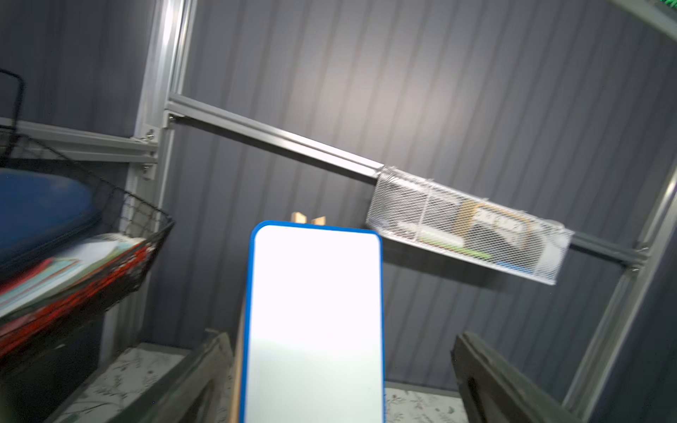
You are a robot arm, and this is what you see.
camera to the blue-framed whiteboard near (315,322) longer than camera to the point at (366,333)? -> No
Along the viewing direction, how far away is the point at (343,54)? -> 19.0 inches
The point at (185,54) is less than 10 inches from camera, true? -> No
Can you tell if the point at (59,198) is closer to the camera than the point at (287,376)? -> Yes
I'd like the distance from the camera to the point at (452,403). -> 22.9 inches
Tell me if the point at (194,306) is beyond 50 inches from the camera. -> No
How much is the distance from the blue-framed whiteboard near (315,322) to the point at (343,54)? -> 18.4 inches
